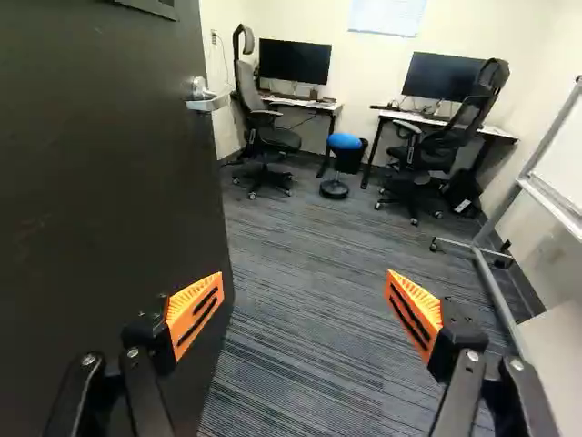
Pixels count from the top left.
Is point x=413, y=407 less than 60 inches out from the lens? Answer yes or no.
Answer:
yes
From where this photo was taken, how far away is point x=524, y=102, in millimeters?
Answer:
That's 1939 millimeters.
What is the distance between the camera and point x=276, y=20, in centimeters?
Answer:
About 237.4 centimeters.
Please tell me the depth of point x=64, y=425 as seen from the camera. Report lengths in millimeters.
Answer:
Approximately 72 millimeters.
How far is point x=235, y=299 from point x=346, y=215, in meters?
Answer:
Best guess: 1.250 meters.
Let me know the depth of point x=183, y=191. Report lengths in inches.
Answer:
I'd say 21.3 inches.
